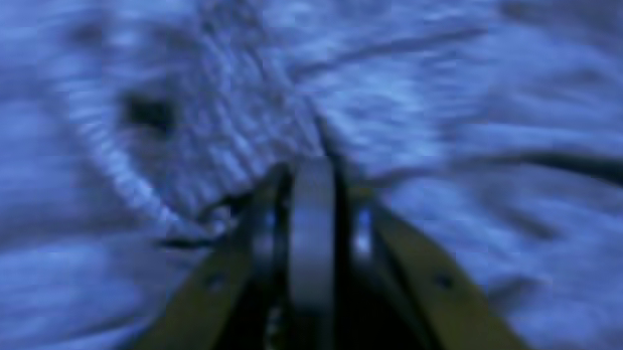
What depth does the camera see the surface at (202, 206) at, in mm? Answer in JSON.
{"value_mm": 129}

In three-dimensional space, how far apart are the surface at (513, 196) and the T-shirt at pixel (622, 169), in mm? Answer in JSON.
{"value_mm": 32}

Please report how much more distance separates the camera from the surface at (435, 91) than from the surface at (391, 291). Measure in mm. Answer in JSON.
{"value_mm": 64}

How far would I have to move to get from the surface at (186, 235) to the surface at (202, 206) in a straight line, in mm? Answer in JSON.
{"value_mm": 8}

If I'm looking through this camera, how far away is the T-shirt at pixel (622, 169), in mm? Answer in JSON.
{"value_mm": 147}

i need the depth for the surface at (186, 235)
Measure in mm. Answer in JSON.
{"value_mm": 130}

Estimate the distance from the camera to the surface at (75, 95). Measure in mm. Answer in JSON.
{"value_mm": 143}

